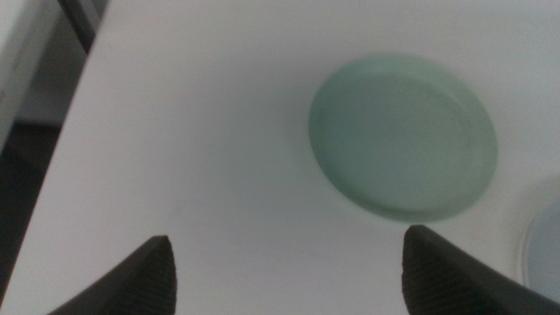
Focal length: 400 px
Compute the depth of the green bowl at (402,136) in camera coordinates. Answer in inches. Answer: It's about 15.7 in away.
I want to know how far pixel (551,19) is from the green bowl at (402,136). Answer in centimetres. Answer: That's roughly 27.3 cm.
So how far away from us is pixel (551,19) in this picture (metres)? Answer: About 0.487 m.
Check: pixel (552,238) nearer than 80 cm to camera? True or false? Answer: true
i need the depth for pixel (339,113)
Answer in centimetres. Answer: 40.3 cm or so.
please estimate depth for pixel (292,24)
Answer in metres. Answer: Close to 0.452 m.
